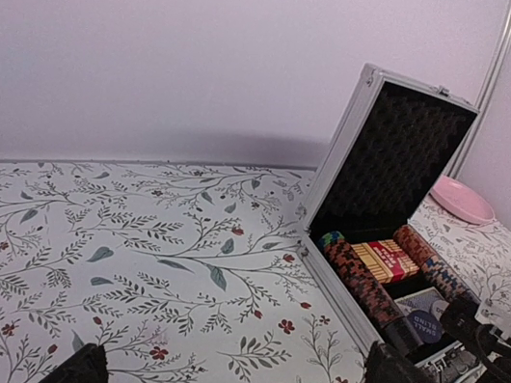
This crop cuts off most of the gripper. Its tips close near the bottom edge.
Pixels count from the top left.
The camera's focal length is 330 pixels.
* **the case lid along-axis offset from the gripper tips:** 27 centimetres
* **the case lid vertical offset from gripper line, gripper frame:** up by 2 centimetres
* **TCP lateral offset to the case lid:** right by 19 centimetres
